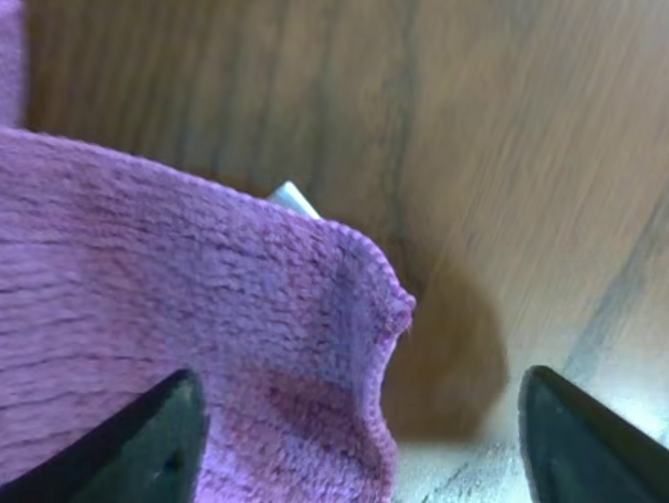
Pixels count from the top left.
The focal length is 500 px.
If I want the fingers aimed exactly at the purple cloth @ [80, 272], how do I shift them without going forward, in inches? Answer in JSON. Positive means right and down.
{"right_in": -2.0, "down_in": -1.0}
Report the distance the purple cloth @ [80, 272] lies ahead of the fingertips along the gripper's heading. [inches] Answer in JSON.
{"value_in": 0.3}
